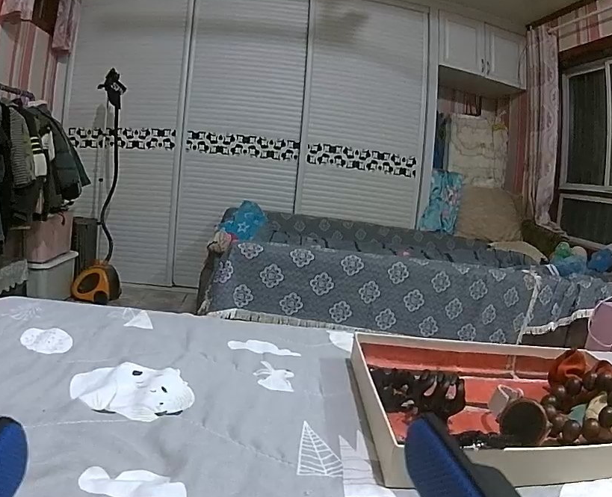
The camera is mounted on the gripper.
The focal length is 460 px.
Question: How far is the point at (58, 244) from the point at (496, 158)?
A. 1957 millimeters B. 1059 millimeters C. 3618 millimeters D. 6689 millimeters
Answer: C.

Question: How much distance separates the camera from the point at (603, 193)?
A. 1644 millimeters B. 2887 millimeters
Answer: B.

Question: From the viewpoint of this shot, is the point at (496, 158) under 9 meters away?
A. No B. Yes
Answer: B.

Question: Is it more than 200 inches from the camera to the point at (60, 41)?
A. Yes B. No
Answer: B.

